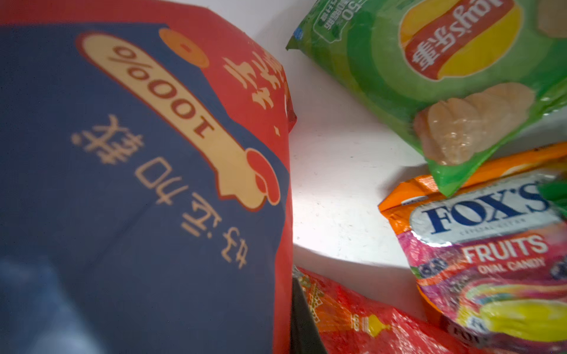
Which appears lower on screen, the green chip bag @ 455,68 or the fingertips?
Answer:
the fingertips
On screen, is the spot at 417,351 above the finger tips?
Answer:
no
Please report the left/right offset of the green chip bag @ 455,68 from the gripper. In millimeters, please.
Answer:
131 millimeters right
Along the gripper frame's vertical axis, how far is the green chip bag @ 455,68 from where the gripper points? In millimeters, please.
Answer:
87 millimeters up
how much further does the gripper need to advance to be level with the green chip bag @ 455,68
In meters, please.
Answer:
0.10 meters
